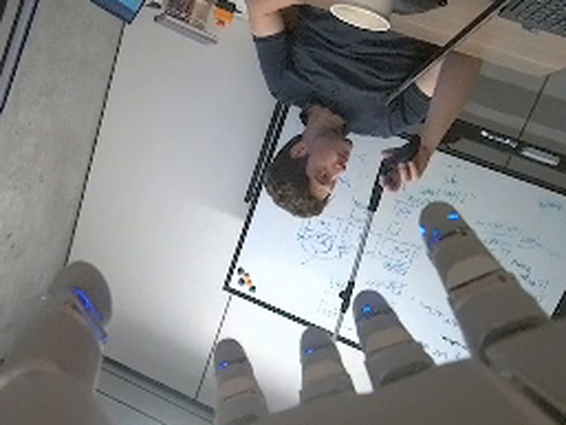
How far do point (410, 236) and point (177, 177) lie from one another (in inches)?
42.55

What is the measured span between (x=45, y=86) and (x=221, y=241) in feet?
3.275

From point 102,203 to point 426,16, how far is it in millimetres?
1815

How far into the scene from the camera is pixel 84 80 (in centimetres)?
212.2

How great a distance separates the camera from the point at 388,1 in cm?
74.4

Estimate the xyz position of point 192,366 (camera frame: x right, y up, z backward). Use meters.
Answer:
(-0.469, -0.730, -2.402)

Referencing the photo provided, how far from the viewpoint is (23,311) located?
83.64 inches

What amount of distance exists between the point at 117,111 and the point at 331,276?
126.6 cm

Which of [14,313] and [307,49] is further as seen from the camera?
[14,313]

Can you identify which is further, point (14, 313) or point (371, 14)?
point (14, 313)

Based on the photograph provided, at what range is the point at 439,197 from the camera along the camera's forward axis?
1988 millimetres

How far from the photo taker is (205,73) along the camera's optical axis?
2.306 m

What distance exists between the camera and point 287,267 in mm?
2067

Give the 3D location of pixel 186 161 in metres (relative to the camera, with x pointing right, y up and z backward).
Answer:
(-0.479, 0.219, -2.339)

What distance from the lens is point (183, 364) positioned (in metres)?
2.406

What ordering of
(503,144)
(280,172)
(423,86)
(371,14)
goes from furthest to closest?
(503,144), (280,172), (423,86), (371,14)

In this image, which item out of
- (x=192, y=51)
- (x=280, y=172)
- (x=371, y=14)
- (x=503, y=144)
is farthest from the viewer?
(x=192, y=51)

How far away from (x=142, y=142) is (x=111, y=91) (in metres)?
0.275

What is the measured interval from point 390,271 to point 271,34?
0.965 m

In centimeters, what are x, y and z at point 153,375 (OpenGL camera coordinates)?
(-68.9, -79.2, -242.8)

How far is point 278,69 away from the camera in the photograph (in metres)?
1.637

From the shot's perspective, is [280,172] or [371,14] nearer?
[371,14]

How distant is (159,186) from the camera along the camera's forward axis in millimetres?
2362
